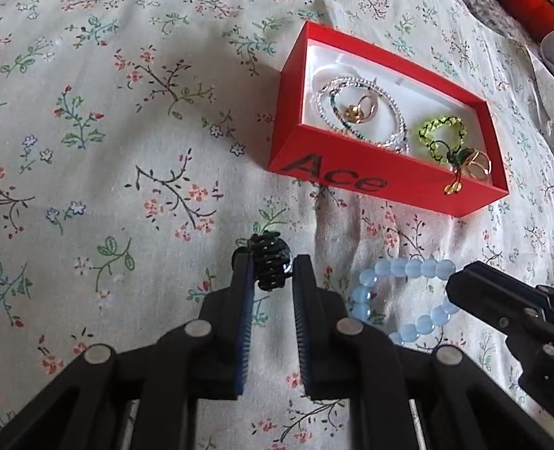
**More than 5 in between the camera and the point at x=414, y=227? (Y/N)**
Y.

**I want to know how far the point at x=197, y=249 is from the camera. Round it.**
0.18 m.

